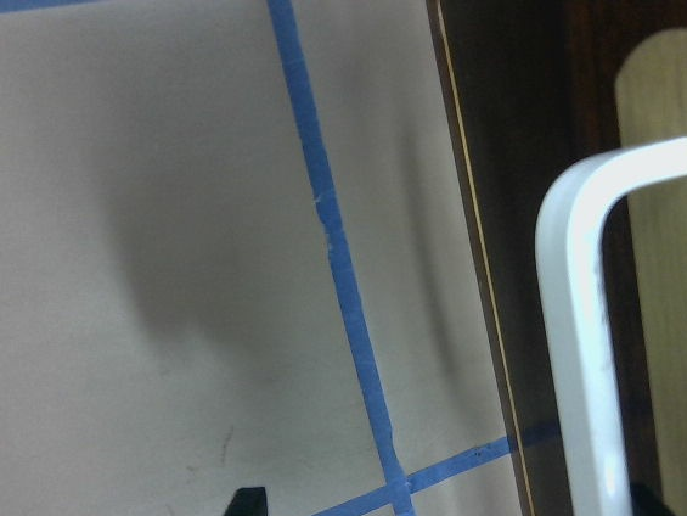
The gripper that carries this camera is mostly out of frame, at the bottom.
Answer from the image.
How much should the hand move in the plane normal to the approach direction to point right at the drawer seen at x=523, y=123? Shift 0.036 metres to the right and 0.115 metres up.
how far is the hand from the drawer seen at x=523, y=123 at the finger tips It's 0.136 metres.
